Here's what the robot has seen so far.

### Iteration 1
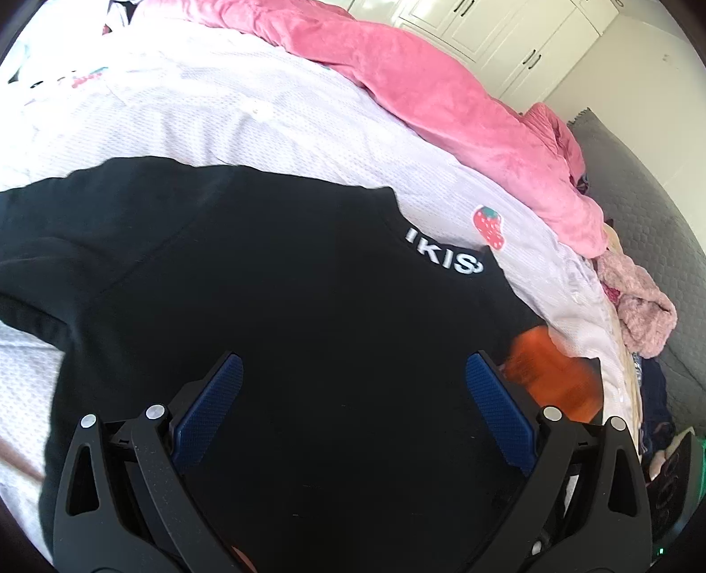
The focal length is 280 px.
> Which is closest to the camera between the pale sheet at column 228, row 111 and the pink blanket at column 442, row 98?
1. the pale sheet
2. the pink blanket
1
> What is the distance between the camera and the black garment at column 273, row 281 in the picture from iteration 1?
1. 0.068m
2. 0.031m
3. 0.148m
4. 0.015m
3
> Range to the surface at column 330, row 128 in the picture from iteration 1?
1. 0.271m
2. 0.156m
1

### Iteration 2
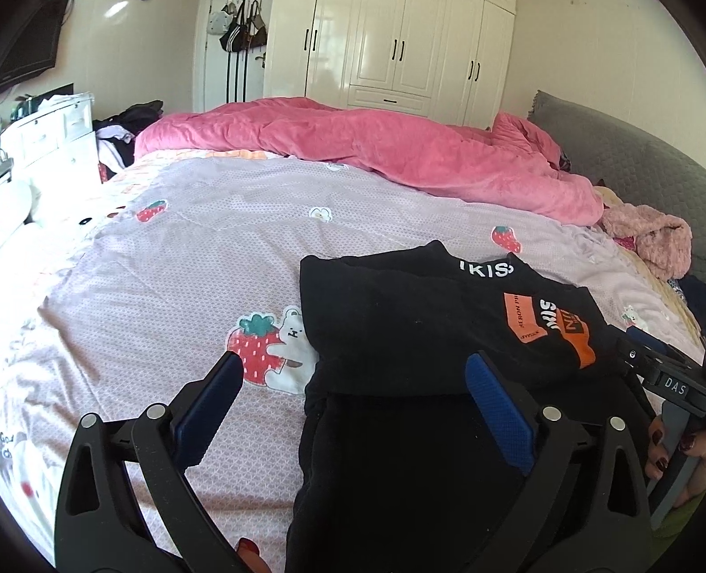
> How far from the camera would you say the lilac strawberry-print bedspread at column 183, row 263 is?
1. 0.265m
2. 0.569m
1
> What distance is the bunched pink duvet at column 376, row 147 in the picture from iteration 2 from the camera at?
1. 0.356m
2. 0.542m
2
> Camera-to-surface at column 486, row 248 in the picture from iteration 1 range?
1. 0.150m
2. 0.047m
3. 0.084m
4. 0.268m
4
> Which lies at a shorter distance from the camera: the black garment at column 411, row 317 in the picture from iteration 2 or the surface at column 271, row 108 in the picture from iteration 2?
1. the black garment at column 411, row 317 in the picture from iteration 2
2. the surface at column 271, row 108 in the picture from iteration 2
1
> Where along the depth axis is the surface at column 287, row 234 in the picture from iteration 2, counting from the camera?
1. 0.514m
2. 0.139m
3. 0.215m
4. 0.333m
4
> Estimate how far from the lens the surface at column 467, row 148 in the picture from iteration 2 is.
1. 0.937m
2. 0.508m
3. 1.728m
2
